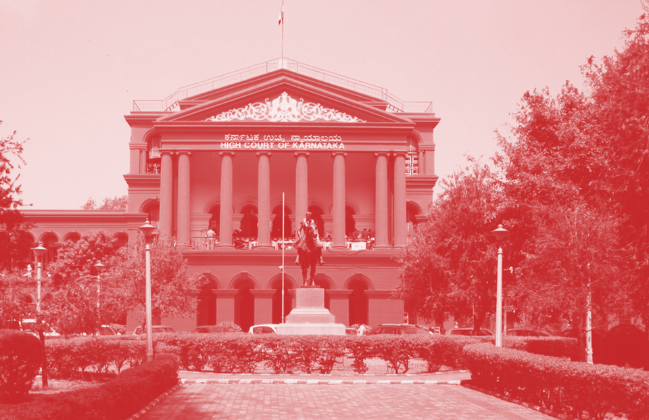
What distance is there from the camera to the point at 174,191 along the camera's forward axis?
53719 mm

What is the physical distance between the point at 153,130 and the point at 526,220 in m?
38.2

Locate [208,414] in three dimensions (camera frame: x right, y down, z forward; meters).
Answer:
(-2.19, 3.87, 14.51)

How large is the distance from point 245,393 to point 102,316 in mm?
6712

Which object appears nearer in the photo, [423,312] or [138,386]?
[138,386]

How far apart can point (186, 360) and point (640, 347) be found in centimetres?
1548

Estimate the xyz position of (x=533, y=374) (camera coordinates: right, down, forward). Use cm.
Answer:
(429, 337, 1572)

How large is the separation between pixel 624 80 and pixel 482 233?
13674mm

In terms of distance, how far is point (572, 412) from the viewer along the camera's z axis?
47.2 feet

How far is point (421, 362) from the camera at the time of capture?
28.7 m

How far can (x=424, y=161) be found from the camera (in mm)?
62281

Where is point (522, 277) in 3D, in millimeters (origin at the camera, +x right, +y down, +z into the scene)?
(7446, 2537, 28797)

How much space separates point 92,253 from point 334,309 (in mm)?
18949

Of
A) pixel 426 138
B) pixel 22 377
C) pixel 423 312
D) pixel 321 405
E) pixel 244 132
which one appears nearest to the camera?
pixel 22 377

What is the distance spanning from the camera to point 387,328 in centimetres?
3528

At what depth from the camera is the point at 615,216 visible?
2294 cm

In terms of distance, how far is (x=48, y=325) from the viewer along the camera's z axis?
810 inches

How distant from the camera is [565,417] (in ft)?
46.3

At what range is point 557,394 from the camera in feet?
48.8

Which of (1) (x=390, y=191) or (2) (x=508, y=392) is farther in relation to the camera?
(1) (x=390, y=191)

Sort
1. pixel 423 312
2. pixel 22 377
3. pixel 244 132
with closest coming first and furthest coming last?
pixel 22 377 < pixel 423 312 < pixel 244 132

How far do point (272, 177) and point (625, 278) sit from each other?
3734 centimetres
